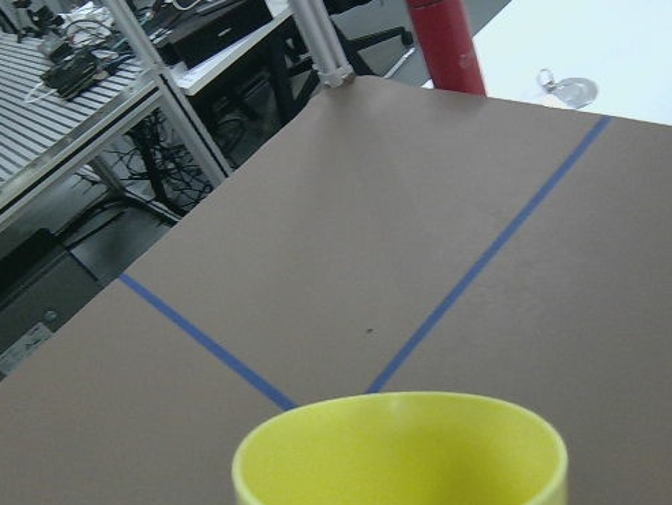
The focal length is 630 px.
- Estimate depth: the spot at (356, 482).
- The camera is 163 mm from the spot at (356, 482).
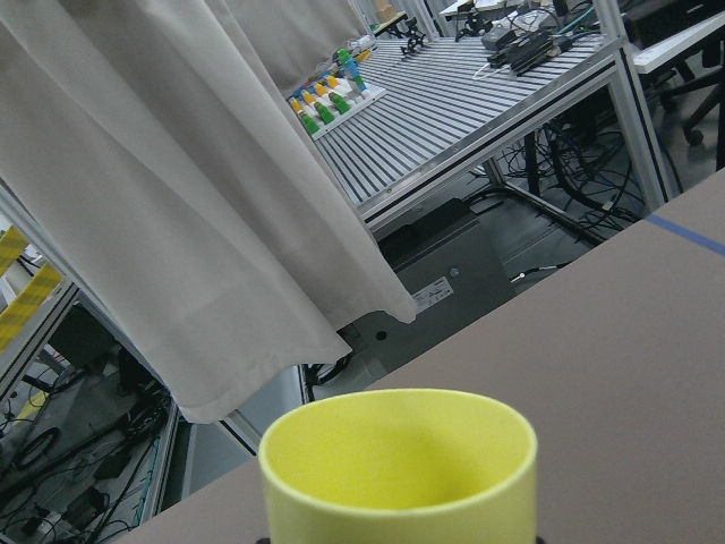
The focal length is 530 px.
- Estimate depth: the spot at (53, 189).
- The camera is 957 mm from the spot at (53, 189).
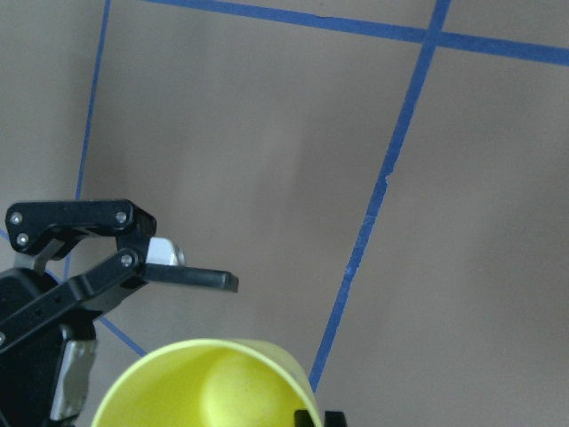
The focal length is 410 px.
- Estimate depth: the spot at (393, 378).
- The camera is 324 mm from the spot at (393, 378).
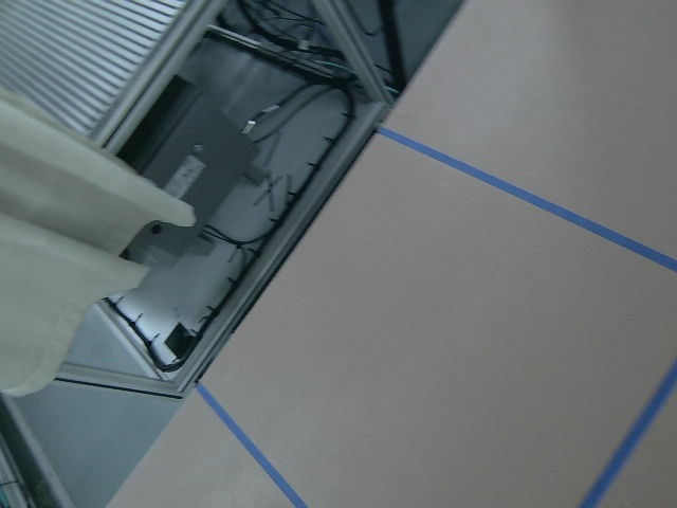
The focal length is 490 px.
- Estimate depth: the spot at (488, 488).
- The camera is 446 mm from the spot at (488, 488).
